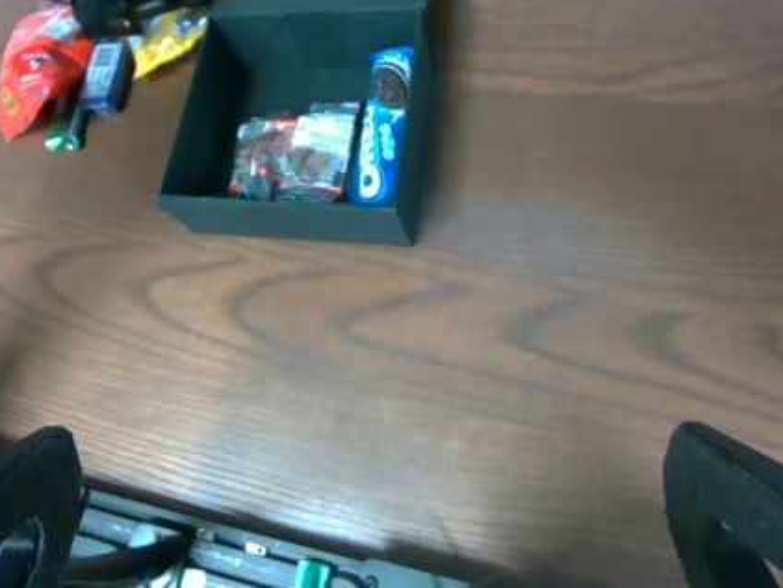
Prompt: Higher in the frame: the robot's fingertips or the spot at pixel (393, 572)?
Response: In the frame, the robot's fingertips appear higher than the spot at pixel (393, 572).

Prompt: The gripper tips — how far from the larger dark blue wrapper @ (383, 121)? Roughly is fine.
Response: About 0.43 m from the larger dark blue wrapper @ (383, 121).

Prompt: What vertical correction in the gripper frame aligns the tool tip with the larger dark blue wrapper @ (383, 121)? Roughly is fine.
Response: The gripper's vertical error to the larger dark blue wrapper @ (383, 121), expressed in its own frame, is 0.04 m down.

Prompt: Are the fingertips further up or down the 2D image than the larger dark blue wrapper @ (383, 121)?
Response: The fingertips are further down in the 2D image.

